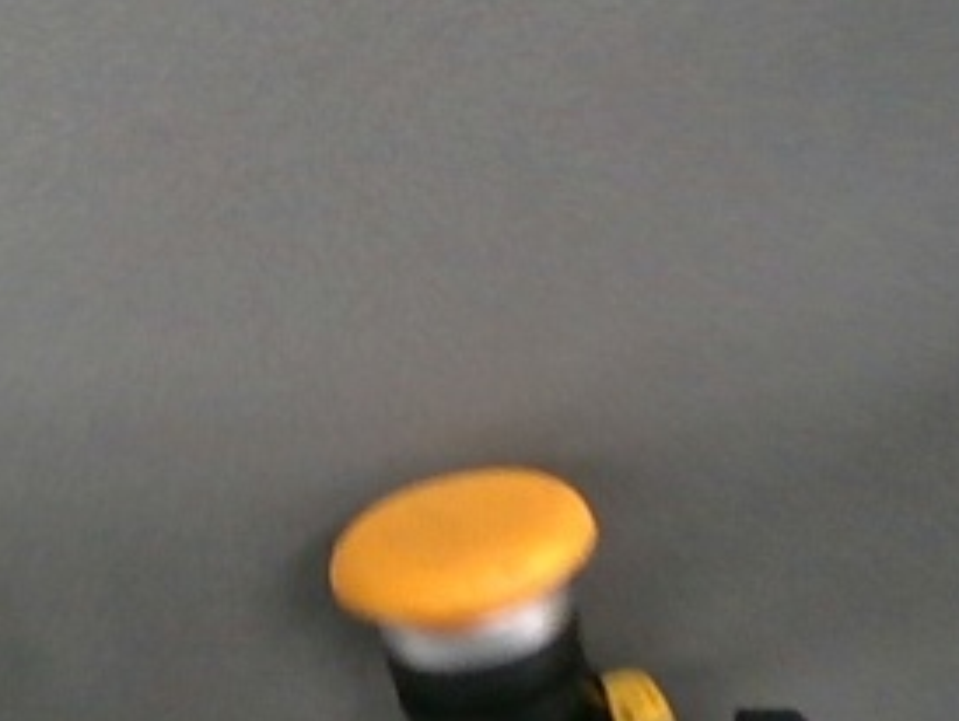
What's the physical length of the yellow-capped button at pixel column 463, row 547? Answer in centimetres. Format: JSON
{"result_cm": 3.8}

I want to know how far the yellow-capped button at pixel column 463, row 547 is from the camera. Answer in centimetres. Format: JSON
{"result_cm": 19.7}

